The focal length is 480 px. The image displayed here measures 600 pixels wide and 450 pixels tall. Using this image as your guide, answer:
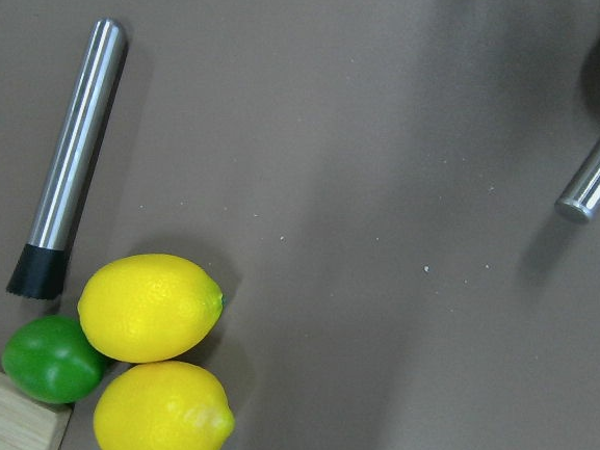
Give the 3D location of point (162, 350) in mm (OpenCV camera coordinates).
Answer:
(-81, 75, 287)

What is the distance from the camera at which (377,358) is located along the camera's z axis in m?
0.309

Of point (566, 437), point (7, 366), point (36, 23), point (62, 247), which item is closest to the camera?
point (566, 437)

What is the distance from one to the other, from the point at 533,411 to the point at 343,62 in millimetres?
254

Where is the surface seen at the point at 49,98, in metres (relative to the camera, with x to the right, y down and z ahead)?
(-0.193, -0.098, 0.372)

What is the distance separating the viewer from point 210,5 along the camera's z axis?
1.162 ft

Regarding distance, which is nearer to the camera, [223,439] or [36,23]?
[223,439]

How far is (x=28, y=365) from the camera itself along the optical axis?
30.2 centimetres

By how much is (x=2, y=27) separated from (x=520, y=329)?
0.447 metres

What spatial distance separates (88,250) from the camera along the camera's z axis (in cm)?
35.4

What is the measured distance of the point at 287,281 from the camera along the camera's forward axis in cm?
32.4

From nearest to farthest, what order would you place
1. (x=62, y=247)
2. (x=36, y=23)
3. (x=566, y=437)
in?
(x=566, y=437) < (x=62, y=247) < (x=36, y=23)

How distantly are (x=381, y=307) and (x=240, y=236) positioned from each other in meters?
0.106

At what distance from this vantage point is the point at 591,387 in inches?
11.18

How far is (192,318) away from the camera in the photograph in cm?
28.8

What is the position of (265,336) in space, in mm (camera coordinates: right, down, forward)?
(-23, 75, 324)

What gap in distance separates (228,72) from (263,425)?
246 mm

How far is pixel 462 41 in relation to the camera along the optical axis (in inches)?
12.48

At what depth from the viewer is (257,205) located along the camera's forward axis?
1.093 ft

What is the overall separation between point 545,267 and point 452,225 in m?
0.061

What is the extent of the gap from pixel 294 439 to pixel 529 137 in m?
0.246

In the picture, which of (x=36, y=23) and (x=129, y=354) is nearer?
(x=129, y=354)

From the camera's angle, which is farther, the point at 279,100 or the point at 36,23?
the point at 36,23
